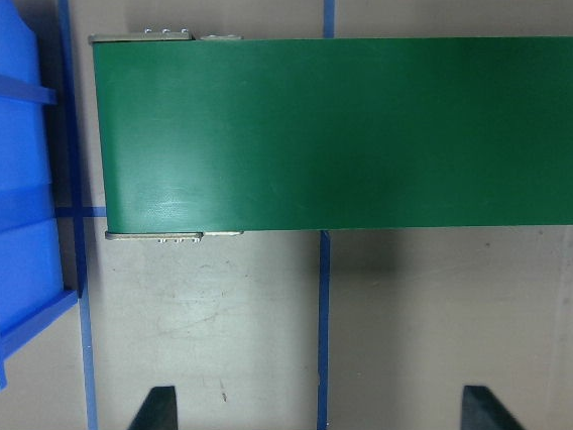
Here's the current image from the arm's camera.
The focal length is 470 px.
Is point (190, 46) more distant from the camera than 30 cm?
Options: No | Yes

Yes

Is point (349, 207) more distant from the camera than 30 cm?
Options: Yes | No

Yes

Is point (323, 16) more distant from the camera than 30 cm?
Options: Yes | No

Yes

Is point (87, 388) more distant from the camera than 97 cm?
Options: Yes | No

No

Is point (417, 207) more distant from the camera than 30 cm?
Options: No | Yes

Yes

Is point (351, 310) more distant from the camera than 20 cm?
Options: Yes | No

Yes

